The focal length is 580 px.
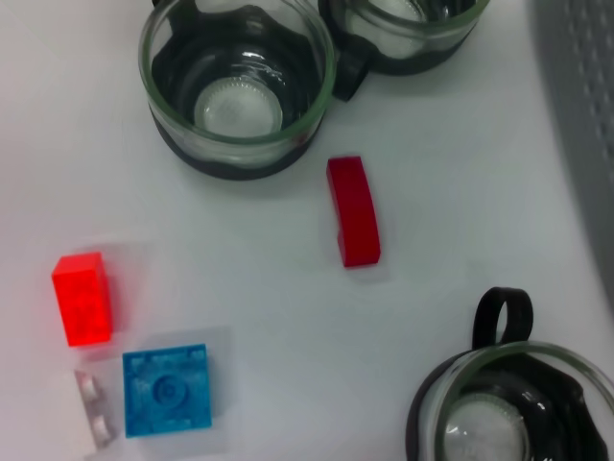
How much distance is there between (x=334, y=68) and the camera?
23.4cm

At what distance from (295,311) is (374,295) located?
36mm

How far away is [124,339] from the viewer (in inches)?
9.43

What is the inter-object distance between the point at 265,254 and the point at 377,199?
0.193 ft

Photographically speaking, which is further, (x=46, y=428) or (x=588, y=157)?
(x=588, y=157)

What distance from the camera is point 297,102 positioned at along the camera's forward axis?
0.861 ft

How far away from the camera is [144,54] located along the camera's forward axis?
0.727 feet

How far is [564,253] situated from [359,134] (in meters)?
0.111

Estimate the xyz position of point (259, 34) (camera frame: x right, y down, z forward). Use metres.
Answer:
(-0.023, -0.087, 0.255)

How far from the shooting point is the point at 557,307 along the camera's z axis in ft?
0.875

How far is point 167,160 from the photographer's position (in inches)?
10.33

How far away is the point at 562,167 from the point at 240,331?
0.571 feet

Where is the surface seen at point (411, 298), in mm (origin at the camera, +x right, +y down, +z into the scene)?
(44, 29, 259)

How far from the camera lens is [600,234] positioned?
273 millimetres

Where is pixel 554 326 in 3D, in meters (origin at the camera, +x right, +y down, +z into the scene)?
(0.109, 0.042, 0.264)

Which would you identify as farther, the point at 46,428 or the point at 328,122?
the point at 328,122

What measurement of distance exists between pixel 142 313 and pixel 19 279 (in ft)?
0.169

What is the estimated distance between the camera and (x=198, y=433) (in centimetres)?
23.3

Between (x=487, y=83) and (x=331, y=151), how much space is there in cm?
8.9

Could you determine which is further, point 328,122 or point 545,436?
point 328,122

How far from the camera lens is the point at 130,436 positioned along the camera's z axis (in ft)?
0.735
